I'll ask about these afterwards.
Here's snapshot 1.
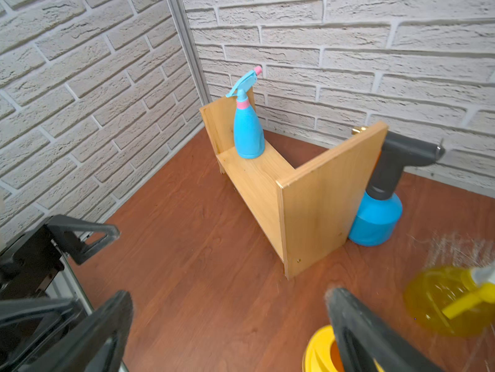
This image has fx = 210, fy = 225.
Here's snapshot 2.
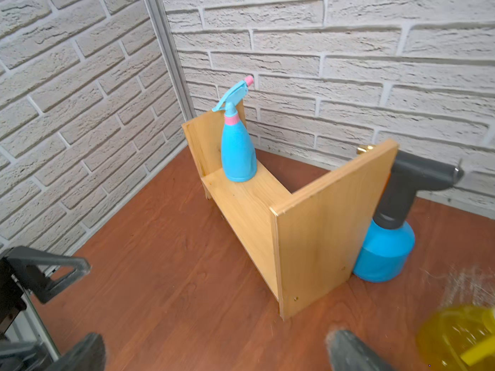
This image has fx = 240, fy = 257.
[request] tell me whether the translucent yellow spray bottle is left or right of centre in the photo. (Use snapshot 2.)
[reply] right
